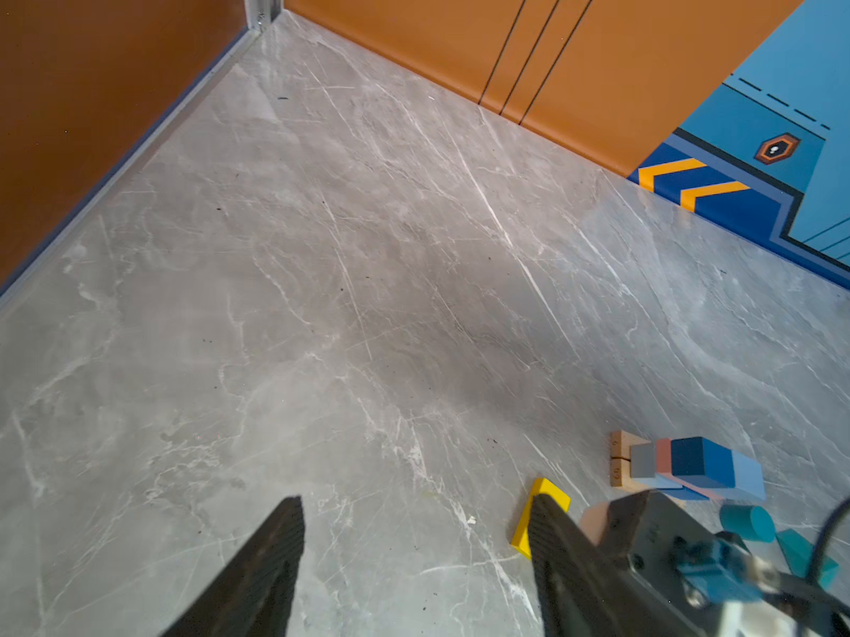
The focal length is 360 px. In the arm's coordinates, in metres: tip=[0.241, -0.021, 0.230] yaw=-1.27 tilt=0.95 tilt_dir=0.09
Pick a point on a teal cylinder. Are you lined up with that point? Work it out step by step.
Teal cylinder: at (747, 523)
Going straight down, the gripper lands at: (335, 507)
Offset right in the picture ≈ 0.397 m
Offset up in the picture ≈ -0.016 m
Picture right, in the arm's axes = (cos(yaw), sin(yaw)) = (cos(-1.27), sin(-1.27)) = (0.296, -0.955)
Picture up, in the arm's axes = (-sin(yaw), cos(yaw)) = (0.955, 0.296)
Move = offset right · picture right + offset up · picture up = 0.397 · (0.296, -0.955) + (-0.016) · (0.955, 0.296) = (0.102, -0.384) m
Goal = tip + move = (0.241, -0.021) + (0.102, -0.384) = (0.343, -0.405) m
Length of the move = √(0.102² + (-0.384)²) = 0.397 m
Lined up (within 0.02 m)? 0.397 ≥ 0.02, so no
